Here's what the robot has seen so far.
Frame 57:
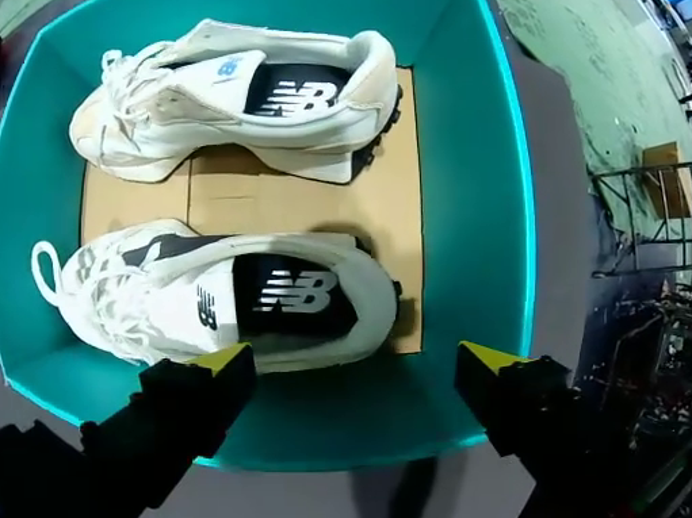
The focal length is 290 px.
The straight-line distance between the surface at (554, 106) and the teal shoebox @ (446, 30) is 24.1 cm.
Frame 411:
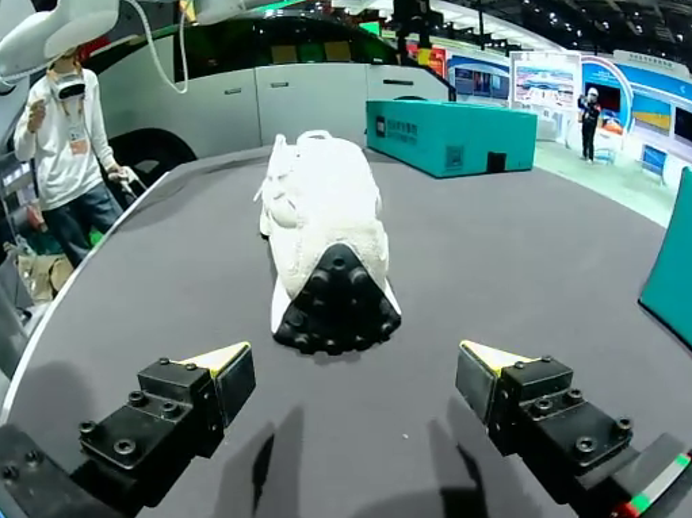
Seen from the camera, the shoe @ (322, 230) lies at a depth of 15.9 cm.
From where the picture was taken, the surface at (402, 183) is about 47.8 cm away.
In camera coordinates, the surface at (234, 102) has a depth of 211.5 cm.
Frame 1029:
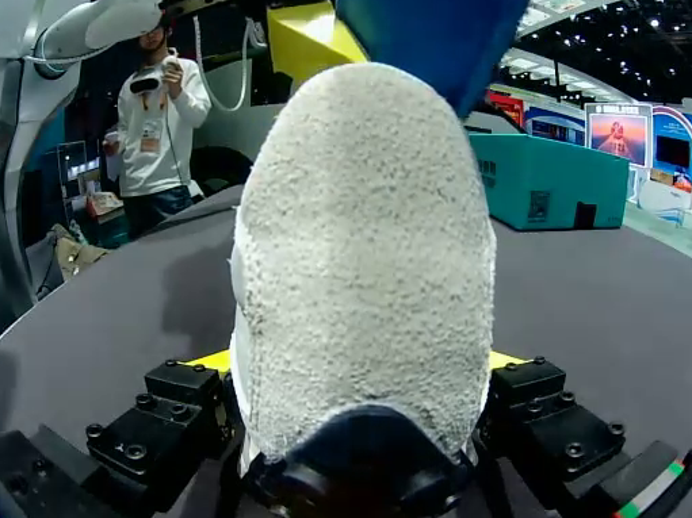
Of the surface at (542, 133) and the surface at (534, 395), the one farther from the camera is the surface at (542, 133).
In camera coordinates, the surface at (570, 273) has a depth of 22.9 cm.
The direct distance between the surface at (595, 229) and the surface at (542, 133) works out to 631.1 cm.
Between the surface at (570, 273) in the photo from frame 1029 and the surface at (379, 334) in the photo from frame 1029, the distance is 28.5 cm.
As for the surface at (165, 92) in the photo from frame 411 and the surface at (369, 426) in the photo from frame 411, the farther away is the surface at (165, 92) in the photo from frame 411.
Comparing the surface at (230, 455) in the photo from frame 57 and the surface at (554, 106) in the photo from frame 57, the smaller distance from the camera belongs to the surface at (230, 455) in the photo from frame 57.
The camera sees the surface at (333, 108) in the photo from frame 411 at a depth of 241.5 cm.
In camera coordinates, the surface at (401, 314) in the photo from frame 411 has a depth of 21.0 cm.
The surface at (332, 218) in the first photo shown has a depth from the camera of 24.0 cm.
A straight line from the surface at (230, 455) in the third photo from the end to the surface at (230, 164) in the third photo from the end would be 21.9 cm long.
